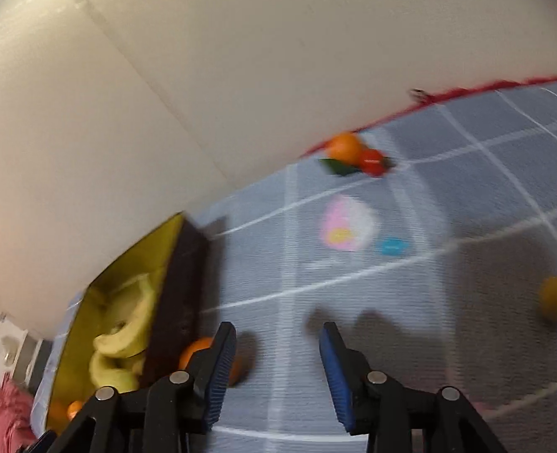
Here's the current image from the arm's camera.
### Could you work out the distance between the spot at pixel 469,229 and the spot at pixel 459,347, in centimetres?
8.4 centimetres

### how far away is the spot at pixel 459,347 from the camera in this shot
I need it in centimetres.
10.1 centimetres

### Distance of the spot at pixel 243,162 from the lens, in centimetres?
38.5 centimetres

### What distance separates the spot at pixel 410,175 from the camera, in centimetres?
20.9 centimetres

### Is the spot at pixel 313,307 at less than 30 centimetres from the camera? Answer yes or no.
yes

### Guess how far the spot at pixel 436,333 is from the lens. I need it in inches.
4.5 inches

